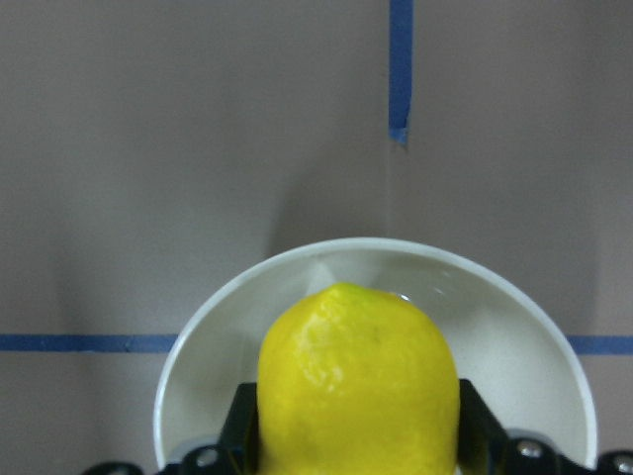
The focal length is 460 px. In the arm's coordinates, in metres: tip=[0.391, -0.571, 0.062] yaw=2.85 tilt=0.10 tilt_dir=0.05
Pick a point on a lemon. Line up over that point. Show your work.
Lemon: pixel (359, 383)
Where the gripper would land: (352, 403)
Error right in the picture ≈ 0.002 m
Error up in the picture ≈ 0.020 m
Picture right, in the arm's axes = (cos(yaw), sin(yaw)) = (cos(2.85), sin(2.85)) = (-0.958, 0.287)
Picture up, in the arm's axes = (-sin(yaw), cos(yaw)) = (-0.287, -0.958)
Move = error right × picture right + error up × picture up = 0.002 × (-0.958, 0.287) + 0.020 × (-0.287, -0.958) = (-0.008, -0.019) m
Target = tip + move = (0.391, -0.571) + (-0.008, -0.019) = (0.383, -0.590) m
Length of the move = √((-0.008)² + (-0.019)²) = 0.021 m
Lined up already (within 0.02 m)? 0.021 ≥ 0.02, so no
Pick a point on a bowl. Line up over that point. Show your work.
Bowl: pixel (508, 346)
Where the gripper would land: (352, 403)
Error right in the picture ≈ 0.064 m
Error up in the picture ≈ 0.005 m
Picture right, in the arm's axes = (cos(yaw), sin(yaw)) = (cos(2.85), sin(2.85)) = (-0.958, 0.287)
Picture up, in the arm's axes = (-sin(yaw), cos(yaw)) = (-0.287, -0.958)
Move = error right × picture right + error up × picture up = 0.064 × (-0.958, 0.287) + 0.005 × (-0.287, -0.958) = (-0.063, 0.014) m
Target = tip + move = (0.391, -0.571) + (-0.063, 0.014) = (0.328, -0.557) m
Length of the move = √((-0.063)² + 0.014²) = 0.065 m
Lined up already (within 0.02 m)? 0.065 ≥ 0.02, so no
